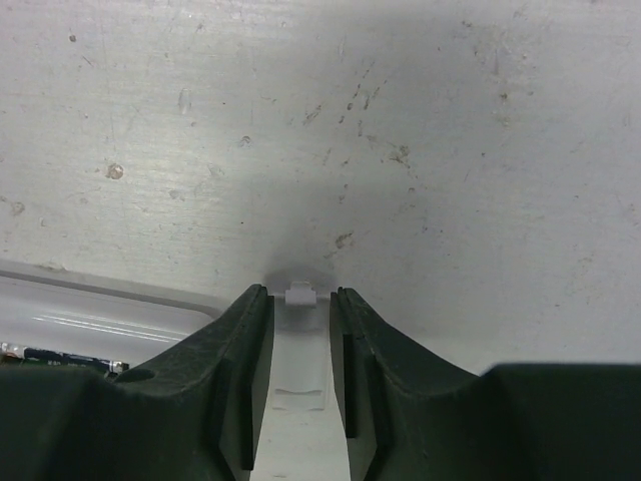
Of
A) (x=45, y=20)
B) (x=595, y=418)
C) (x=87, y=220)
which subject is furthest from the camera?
(x=87, y=220)

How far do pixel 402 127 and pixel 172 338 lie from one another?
0.100m

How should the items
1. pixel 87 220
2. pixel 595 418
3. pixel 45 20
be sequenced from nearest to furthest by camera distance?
pixel 595 418
pixel 45 20
pixel 87 220

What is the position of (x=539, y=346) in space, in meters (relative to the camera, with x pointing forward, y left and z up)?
(0.170, -0.085, -0.041)

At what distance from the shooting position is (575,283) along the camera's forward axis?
15.9 centimetres

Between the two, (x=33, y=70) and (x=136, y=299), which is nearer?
(x=33, y=70)

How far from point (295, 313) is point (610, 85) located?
12.4 centimetres

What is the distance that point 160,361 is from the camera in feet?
0.266

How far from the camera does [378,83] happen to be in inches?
5.04

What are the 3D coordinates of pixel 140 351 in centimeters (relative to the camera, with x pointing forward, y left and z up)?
(14.1, 5.9, -3.6)

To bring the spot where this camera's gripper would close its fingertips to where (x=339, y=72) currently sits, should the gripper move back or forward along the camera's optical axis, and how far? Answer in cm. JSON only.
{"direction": "back", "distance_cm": 2.3}

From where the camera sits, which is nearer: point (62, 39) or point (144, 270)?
point (62, 39)

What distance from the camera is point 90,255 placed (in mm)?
148

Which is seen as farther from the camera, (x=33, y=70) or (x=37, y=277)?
(x=37, y=277)

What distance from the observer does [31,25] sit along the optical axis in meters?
0.118

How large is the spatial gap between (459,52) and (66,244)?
0.458ft

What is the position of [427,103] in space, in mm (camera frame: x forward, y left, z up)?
(131, -32, 41)

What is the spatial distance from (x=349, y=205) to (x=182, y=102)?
0.060m

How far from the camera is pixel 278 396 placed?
0.176m

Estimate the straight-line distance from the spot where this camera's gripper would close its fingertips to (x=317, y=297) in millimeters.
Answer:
10

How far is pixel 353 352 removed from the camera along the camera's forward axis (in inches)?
3.64

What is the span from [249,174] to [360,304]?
0.054 metres

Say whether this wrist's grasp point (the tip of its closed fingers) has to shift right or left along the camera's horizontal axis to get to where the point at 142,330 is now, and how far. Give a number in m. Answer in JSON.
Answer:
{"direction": "left", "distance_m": 0.052}

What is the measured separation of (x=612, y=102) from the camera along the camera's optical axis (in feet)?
0.435

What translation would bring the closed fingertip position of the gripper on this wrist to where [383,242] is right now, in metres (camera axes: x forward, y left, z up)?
(0.000, -0.028, 0.017)

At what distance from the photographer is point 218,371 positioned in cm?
7.7

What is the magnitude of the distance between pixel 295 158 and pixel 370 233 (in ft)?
0.117
